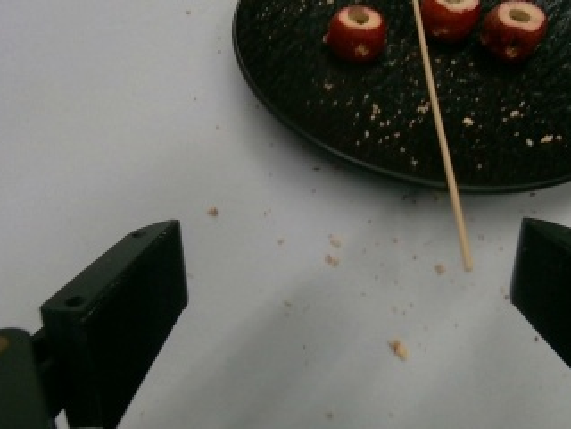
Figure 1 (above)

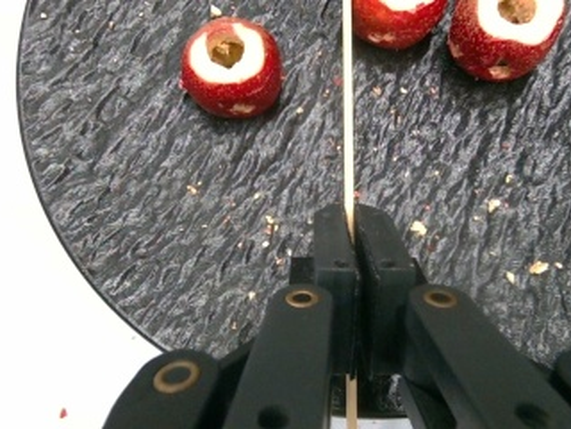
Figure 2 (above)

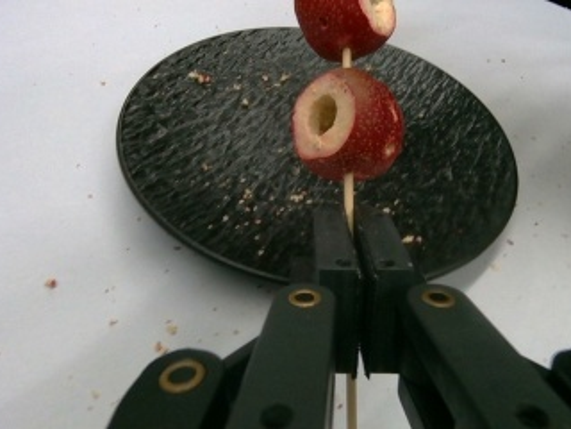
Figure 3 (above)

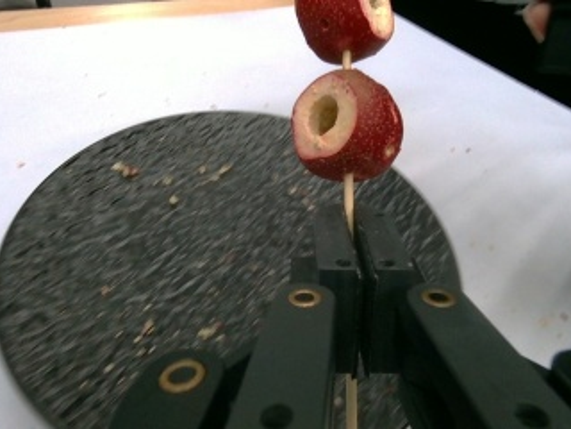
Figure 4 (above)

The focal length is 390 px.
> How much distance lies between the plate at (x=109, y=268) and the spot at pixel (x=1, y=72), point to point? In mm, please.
About 212 mm apart.
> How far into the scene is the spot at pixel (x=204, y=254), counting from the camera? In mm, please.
The depth is 193 mm.
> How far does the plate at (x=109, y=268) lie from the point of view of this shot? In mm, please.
I'd say 176 mm.
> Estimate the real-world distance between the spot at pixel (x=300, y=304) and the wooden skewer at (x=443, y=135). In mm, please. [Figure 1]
Somewhere around 95 mm.
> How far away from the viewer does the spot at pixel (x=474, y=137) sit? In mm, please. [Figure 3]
Looks like 217 mm.
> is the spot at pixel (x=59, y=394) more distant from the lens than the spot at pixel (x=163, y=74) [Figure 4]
no
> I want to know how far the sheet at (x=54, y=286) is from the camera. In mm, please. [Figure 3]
161 mm, roughly.
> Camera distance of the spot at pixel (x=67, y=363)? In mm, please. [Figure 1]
Somewhere near 64 mm.
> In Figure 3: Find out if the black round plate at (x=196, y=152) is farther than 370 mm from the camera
no
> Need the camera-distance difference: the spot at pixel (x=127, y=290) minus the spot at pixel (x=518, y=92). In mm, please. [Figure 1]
-114 mm, approximately.
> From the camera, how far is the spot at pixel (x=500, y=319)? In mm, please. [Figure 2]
Close to 100 mm.
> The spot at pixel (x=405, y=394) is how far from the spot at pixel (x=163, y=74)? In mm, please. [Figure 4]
Estimated: 315 mm.
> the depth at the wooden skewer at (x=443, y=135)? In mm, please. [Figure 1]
The depth is 165 mm.
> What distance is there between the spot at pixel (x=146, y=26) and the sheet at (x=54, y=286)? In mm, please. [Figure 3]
It comes to 226 mm.
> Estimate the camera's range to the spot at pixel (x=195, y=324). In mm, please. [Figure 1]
Maybe 144 mm.
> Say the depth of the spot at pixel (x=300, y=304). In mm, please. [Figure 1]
About 146 mm from the camera.
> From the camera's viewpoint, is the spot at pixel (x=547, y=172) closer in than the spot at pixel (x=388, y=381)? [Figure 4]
no
